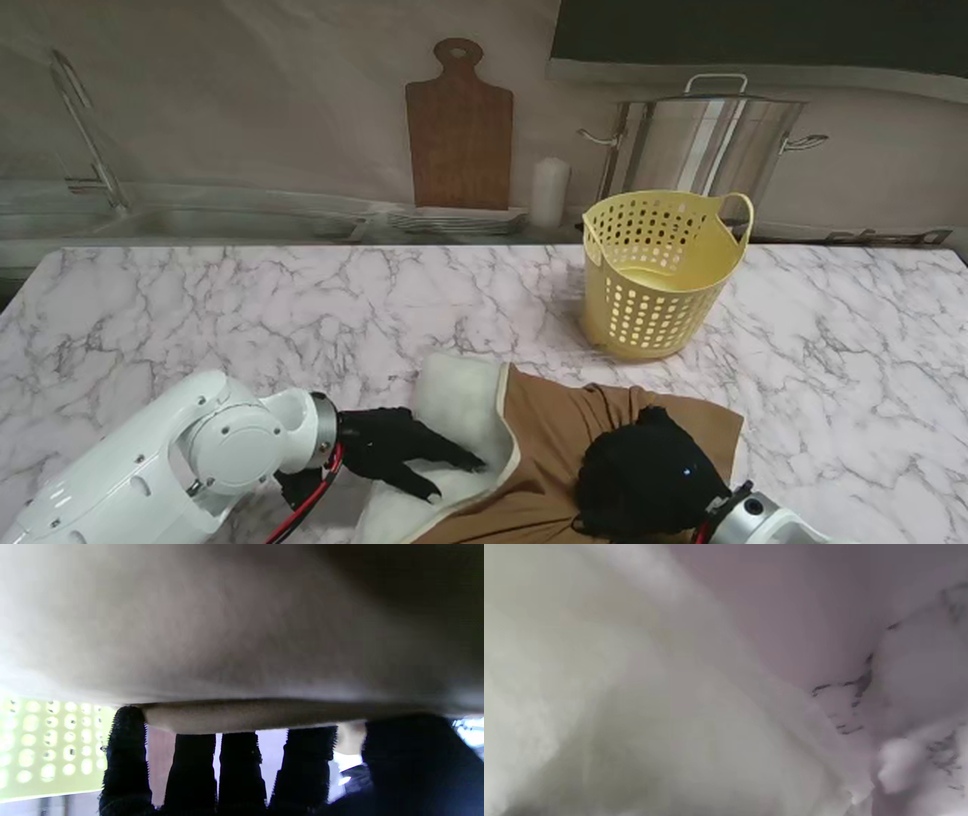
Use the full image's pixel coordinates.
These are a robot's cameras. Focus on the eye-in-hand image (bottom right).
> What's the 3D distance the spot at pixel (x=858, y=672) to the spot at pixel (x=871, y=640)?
1.2 cm
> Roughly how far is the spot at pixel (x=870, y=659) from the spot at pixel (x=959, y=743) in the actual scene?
4.4 cm
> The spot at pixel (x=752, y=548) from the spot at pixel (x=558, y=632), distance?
6.2 cm
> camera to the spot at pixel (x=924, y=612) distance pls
11.9 cm
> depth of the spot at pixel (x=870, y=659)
12.9 cm
